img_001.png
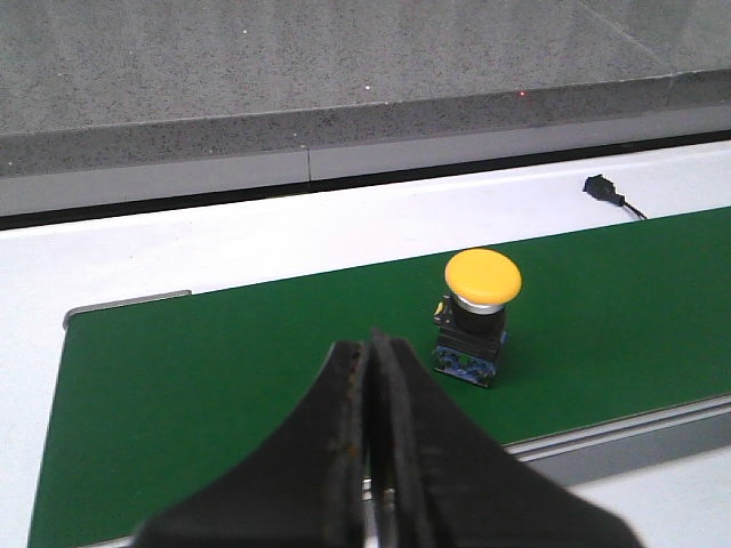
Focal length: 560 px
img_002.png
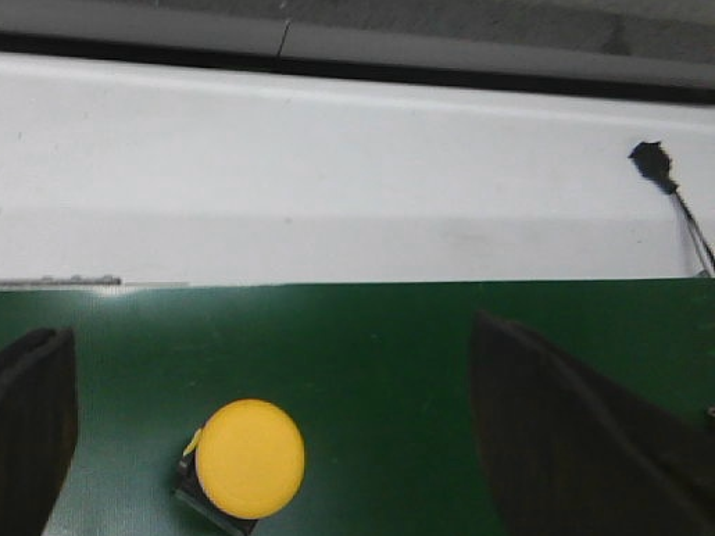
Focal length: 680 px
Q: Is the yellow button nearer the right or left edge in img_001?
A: right
